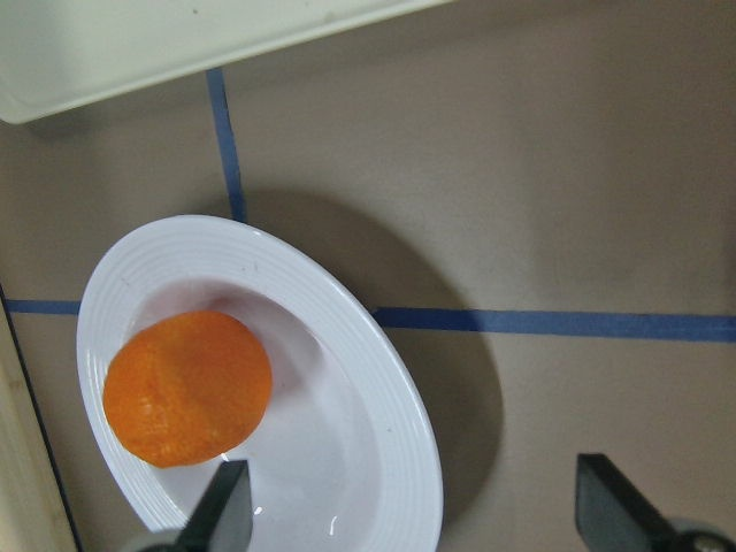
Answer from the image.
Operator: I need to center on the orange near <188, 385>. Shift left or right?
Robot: The orange near <188, 385>? left.
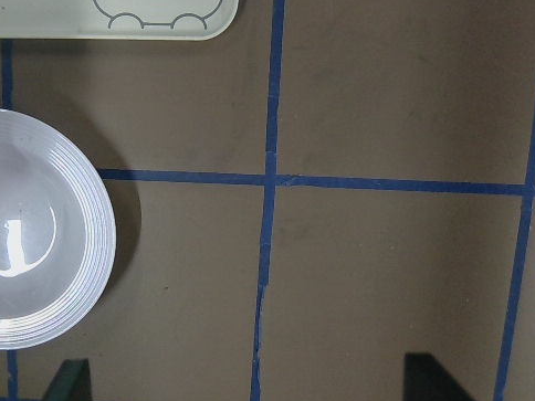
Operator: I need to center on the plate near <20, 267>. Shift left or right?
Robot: The plate near <20, 267>? left.
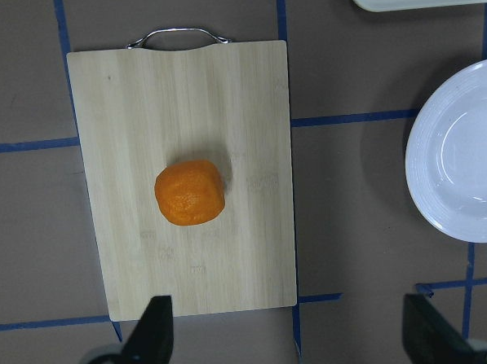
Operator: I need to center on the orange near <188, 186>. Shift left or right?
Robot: The orange near <188, 186>? left.
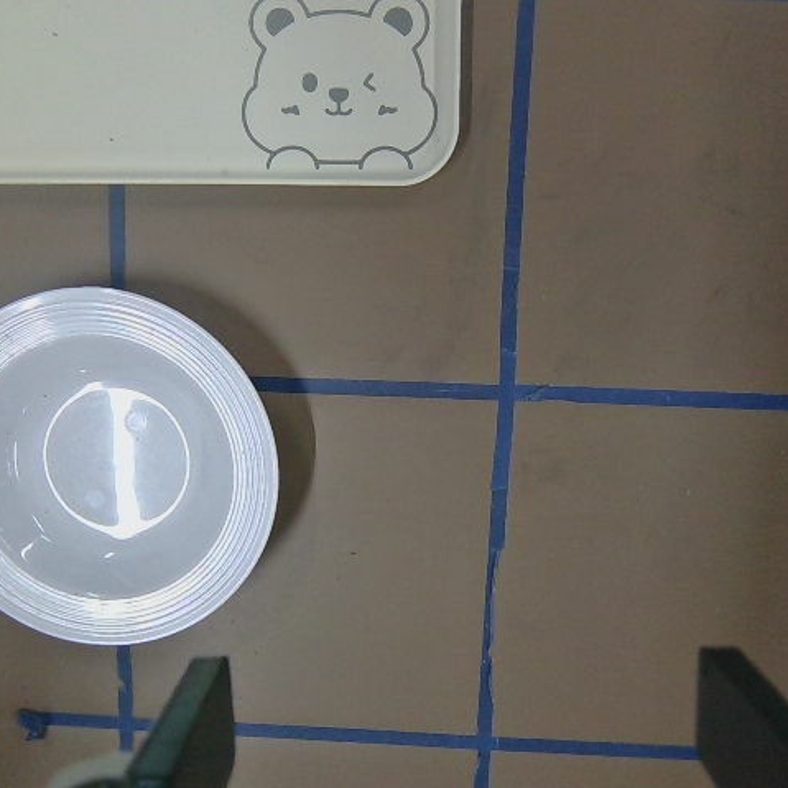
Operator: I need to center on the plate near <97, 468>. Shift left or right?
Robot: The plate near <97, 468>? left.
